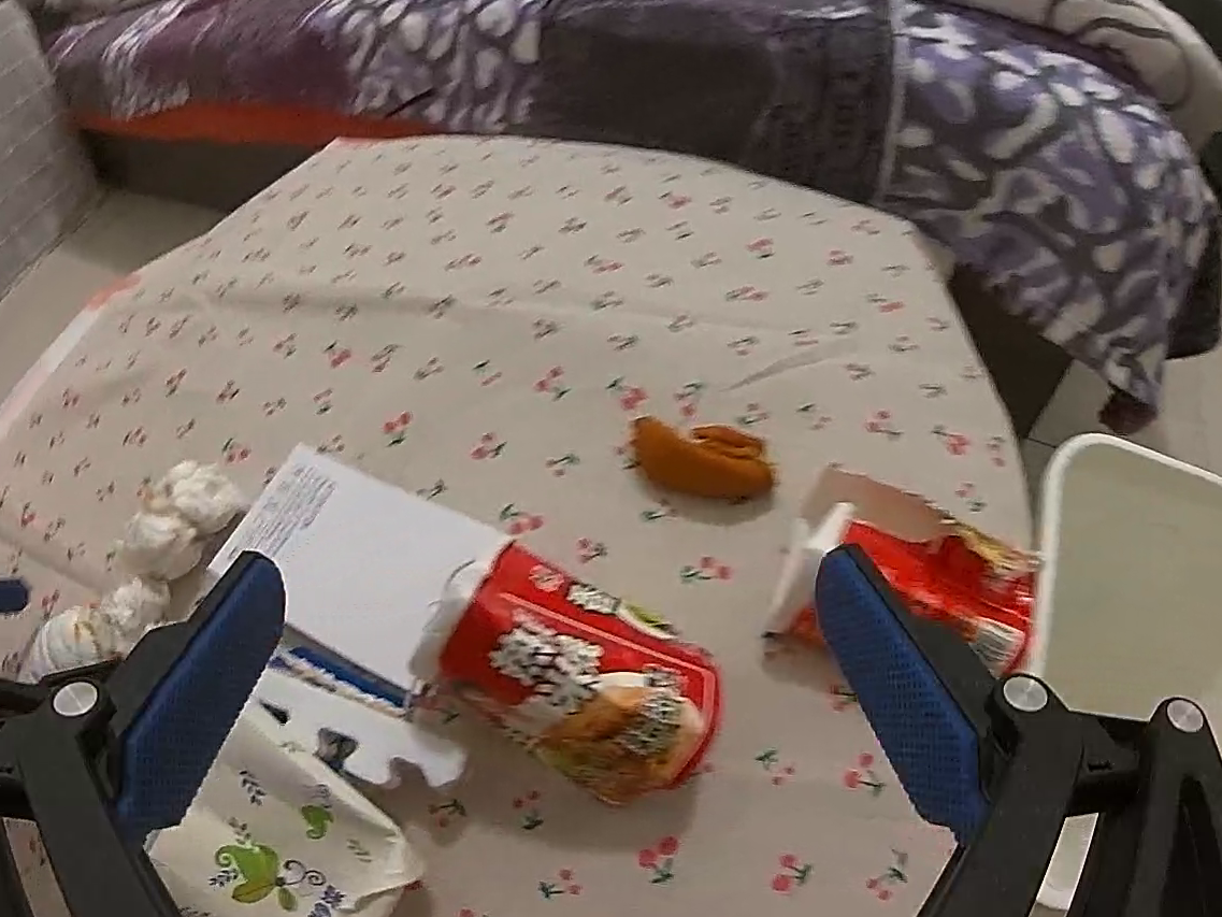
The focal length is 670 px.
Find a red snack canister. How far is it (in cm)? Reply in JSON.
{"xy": [586, 674], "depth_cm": 16.8}
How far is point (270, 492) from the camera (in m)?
0.27
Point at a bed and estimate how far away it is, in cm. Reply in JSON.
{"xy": [672, 18], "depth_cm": 42.1}
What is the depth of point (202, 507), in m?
0.26
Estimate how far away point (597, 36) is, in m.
0.44
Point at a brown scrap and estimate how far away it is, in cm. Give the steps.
Location: (704, 459)
Edges: (631, 452), (775, 470)
Span in the image = sqrt((775 - 631)**2 + (470 - 452)**2) = 145 px
Actual span ~ 6.0 cm
Depth = focal length * actual span / span in the image = 670 * 6.0 / 145 = 27.7 cm
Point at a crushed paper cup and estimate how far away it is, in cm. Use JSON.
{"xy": [284, 857], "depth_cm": 15.1}
